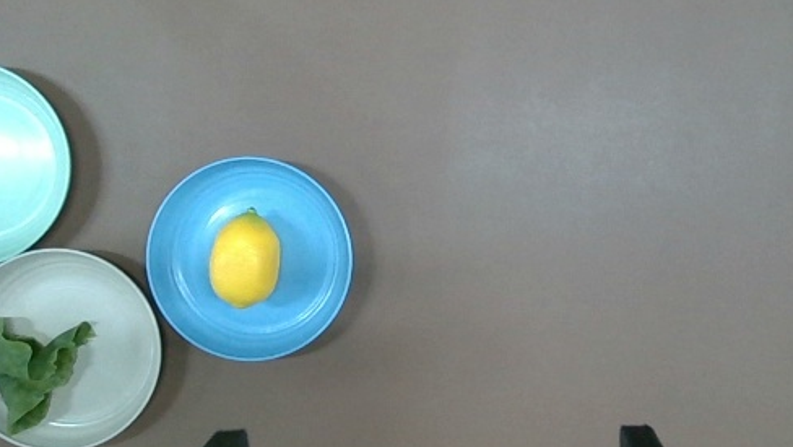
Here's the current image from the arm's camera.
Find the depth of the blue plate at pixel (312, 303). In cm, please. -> 61.8 cm
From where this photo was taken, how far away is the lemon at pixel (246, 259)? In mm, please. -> 561 mm
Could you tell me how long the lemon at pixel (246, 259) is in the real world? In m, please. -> 0.086 m
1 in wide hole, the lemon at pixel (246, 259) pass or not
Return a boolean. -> false
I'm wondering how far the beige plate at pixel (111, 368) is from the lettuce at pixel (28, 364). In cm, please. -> 7.1 cm
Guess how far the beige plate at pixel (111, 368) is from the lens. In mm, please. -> 615 mm
